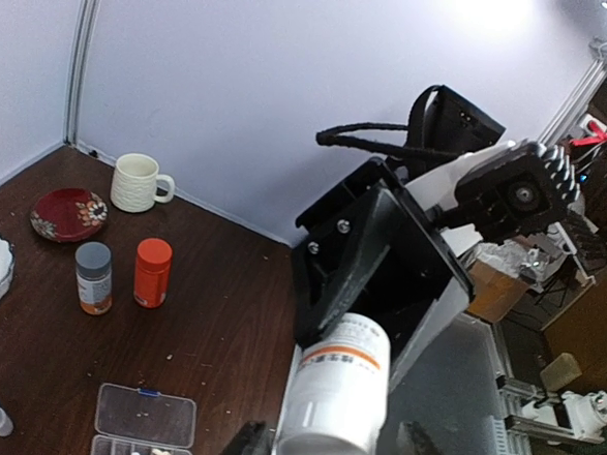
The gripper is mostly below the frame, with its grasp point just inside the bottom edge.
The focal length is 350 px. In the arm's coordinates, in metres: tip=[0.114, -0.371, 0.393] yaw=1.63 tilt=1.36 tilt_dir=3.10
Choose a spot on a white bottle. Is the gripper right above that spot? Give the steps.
White bottle: at (337, 397)
Going straight down, the gripper lands at: (335, 438)
Offset right in the image ≈ -0.005 m
Offset up in the image ≈ 0.008 m
Image right, in the arm's axes = (cos(yaw), sin(yaw)) = (cos(1.63), sin(1.63)) = (-0.059, 0.998)
Image up, in the arm's axes = (-sin(yaw), cos(yaw)) = (-0.998, -0.059)
Move = offset right × image right + offset up × image up = -0.005 × (-0.059, 0.998) + 0.008 × (-0.998, -0.059) = (-0.008, -0.005) m
New position = tip + move = (0.114, -0.371) + (-0.008, -0.005) = (0.106, -0.376) m
Length of the move = √((-0.008)² + (-0.005)²) = 0.009 m
Lined up (within 0.02 m)? 0.009 < 0.02, so yes
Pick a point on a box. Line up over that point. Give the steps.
Box: at (147, 417)
Going straight down, the gripper lands at: (335, 438)
Offset right in the image ≈ -0.096 m
Offset up in the image ≈ 0.130 m
Image right, in the arm's axes = (cos(yaw), sin(yaw)) = (cos(1.63), sin(1.63)) = (-0.059, 0.998)
Image up, in the arm's axes = (-sin(yaw), cos(yaw)) = (-0.998, -0.059)
Move = offset right × image right + offset up × image up = -0.096 × (-0.059, 0.998) + 0.130 × (-0.998, -0.059) = (-0.124, -0.103) m
New position = tip + move = (0.114, -0.371) + (-0.124, -0.103) = (-0.010, -0.474) m
Length of the move = √((-0.124)² + (-0.103)²) = 0.161 m
Lined up before the move (within 0.02 m)? 0.161 ≥ 0.02, so no
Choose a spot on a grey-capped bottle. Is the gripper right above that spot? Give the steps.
Grey-capped bottle: at (92, 277)
Going straight down, the gripper lands at: (335, 438)
Offset right in the image ≈ -0.226 m
Offset up in the image ≈ 0.249 m
Image right, in the arm's axes = (cos(yaw), sin(yaw)) = (cos(1.63), sin(1.63)) = (-0.059, 0.998)
Image up, in the arm's axes = (-sin(yaw), cos(yaw)) = (-0.998, -0.059)
Move = offset right × image right + offset up × image up = -0.226 × (-0.059, 0.998) + 0.249 × (-0.998, -0.059) = (-0.235, -0.240) m
New position = tip + move = (0.114, -0.371) + (-0.235, -0.240) = (-0.121, -0.611) m
Length of the move = √((-0.235)² + (-0.240)²) = 0.336 m
Lined up (within 0.02 m)? 0.336 ≥ 0.02, so no
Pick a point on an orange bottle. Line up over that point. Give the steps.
Orange bottle: at (152, 271)
Going straight down, the gripper lands at: (335, 438)
Offset right in the image ≈ -0.154 m
Offset up in the image ≈ 0.301 m
Image right, in the arm's axes = (cos(yaw), sin(yaw)) = (cos(1.63), sin(1.63)) = (-0.059, 0.998)
Image up, in the arm's axes = (-sin(yaw), cos(yaw)) = (-0.998, -0.059)
Move = offset right × image right + offset up × image up = -0.154 × (-0.059, 0.998) + 0.301 × (-0.998, -0.059) = (-0.291, -0.171) m
New position = tip + move = (0.114, -0.371) + (-0.291, -0.171) = (-0.177, -0.542) m
Length of the move = √((-0.291)² + (-0.171)²) = 0.338 m
Lined up before the move (within 0.02 m)? 0.338 ≥ 0.02, so no
